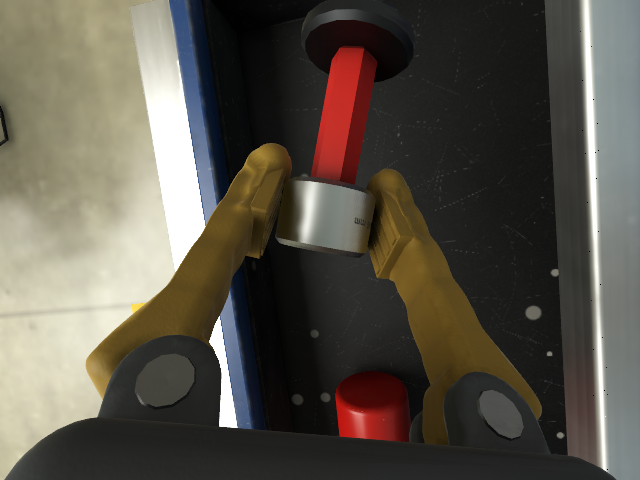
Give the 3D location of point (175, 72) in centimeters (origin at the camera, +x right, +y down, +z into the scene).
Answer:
(-10.7, -12.4, 23.0)

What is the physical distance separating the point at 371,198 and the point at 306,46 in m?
0.065

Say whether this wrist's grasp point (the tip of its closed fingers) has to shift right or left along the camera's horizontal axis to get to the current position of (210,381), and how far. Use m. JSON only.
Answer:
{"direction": "left", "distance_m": 0.022}

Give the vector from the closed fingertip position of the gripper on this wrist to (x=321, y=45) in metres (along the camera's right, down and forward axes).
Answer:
(-0.002, -0.052, -0.015)

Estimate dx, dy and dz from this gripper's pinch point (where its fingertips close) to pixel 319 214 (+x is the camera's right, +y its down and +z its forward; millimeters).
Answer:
(-3, 14, -29)

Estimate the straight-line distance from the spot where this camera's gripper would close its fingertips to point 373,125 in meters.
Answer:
0.178

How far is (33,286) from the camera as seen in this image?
129.4 cm

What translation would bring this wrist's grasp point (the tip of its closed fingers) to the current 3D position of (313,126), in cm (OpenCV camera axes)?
(-0.9, -8.5, 15.9)

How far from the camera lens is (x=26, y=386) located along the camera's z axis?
136.2cm

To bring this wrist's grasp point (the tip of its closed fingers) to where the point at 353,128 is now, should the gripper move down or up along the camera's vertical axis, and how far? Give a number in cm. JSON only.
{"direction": "up", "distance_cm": 1.9}

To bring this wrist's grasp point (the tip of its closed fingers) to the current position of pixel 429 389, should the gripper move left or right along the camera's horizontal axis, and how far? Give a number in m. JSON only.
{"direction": "right", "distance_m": 0.025}

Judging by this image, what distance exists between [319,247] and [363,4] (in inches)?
3.13

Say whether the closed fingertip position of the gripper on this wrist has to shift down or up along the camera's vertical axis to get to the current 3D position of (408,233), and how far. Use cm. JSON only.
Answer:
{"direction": "down", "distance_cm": 2.0}

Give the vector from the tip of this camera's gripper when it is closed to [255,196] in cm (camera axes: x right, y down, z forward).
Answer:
(-2.3, 0.8, -3.4)

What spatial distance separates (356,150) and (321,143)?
0.044ft

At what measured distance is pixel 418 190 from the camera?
0.935 ft

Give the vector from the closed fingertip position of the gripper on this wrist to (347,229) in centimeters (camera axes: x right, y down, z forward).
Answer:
(0.7, 1.8, -2.7)

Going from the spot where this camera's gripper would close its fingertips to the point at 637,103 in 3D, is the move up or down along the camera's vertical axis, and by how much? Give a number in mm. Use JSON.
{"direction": "up", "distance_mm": 25}

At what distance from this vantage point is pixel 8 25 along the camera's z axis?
1.173m

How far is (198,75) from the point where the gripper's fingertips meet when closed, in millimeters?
161
